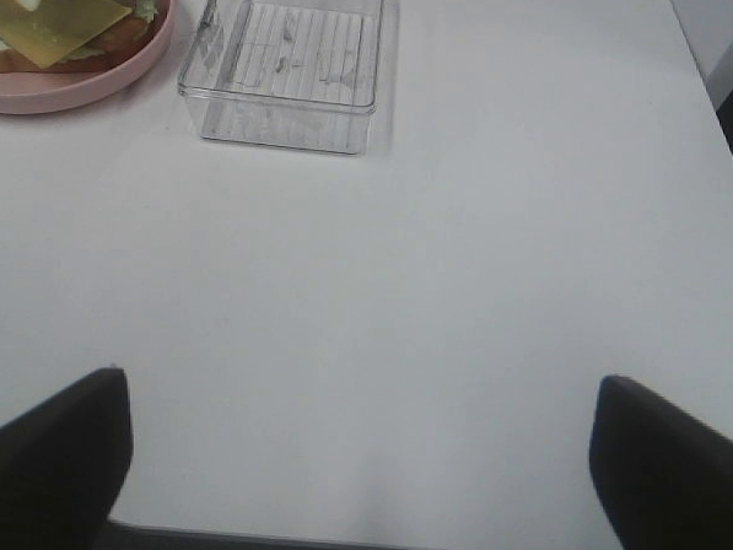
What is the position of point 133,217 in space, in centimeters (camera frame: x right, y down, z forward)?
(-15.1, -3.7, 39.8)

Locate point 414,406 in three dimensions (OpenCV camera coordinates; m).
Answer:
(0.026, 0.073, 0.342)

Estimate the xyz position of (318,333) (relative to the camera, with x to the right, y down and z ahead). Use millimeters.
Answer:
(-28, 34, 362)

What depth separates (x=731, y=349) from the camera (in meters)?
0.38

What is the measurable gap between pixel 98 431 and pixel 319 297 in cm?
27.1

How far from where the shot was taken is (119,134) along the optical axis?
43.6 cm

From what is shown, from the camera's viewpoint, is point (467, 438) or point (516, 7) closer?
point (467, 438)

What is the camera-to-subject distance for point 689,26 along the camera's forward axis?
54.7 cm

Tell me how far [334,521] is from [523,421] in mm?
115

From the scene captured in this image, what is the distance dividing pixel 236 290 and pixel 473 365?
148 mm

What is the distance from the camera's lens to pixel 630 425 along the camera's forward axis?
109 millimetres

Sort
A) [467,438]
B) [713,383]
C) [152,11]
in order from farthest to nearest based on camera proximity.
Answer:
[152,11]
[713,383]
[467,438]

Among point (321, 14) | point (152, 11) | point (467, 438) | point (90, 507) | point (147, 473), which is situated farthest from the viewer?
point (321, 14)

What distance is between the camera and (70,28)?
44.7 cm

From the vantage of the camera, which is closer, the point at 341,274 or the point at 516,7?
the point at 341,274

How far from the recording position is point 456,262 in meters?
0.40

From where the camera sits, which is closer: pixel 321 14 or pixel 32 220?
pixel 32 220

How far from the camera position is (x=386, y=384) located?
0.35 m

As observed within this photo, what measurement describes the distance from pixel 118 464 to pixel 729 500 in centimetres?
9.9

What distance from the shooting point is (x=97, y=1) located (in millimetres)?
461

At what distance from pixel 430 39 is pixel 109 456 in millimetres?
483

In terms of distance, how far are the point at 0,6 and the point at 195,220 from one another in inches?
9.12

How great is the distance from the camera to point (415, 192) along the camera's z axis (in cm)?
42.7
